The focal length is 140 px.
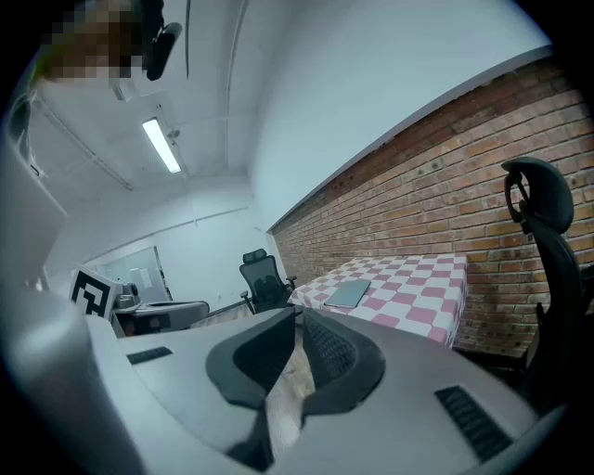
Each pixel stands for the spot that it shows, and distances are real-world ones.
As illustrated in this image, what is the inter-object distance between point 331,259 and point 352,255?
32.2 centimetres

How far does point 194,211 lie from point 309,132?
3.02m

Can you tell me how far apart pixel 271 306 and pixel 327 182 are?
1.40m

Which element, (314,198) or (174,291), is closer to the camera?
(314,198)

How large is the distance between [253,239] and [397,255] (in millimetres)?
2895

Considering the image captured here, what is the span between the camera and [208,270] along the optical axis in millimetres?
2672

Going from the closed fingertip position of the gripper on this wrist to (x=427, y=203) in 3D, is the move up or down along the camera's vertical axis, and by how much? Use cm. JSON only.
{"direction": "up", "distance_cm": 22.8}

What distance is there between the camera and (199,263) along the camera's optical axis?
102.87 inches

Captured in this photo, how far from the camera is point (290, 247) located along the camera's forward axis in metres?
2.46

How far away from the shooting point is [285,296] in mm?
1645

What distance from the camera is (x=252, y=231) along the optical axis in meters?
3.17

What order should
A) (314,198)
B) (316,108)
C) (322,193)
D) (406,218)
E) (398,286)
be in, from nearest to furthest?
(398,286) < (406,218) < (316,108) < (322,193) < (314,198)

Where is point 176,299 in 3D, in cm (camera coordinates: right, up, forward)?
(-259.9, -132.5, 228.3)

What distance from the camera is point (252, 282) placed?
1.77 metres

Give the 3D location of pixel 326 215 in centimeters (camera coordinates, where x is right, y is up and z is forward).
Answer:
(27.2, 21.2, 135.6)

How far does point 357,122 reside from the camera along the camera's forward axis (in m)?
0.62

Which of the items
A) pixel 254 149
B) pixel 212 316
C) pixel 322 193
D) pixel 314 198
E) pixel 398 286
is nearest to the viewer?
pixel 398 286

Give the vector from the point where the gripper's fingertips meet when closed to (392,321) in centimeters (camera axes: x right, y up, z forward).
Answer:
(28.5, -19.9, 22.8)

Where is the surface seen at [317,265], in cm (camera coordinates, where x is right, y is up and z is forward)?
(24.9, -37.2, 178.2)

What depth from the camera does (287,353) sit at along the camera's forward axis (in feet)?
0.29

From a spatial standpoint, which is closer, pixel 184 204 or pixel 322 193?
pixel 322 193

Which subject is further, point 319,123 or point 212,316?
point 212,316

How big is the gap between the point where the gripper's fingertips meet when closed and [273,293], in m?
1.85

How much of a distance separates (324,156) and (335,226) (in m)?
0.62

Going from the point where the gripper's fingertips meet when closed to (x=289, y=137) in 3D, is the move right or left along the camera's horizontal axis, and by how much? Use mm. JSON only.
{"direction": "left", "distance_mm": 90}

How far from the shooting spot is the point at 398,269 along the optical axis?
638 millimetres

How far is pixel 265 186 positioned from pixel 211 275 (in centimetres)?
218.7
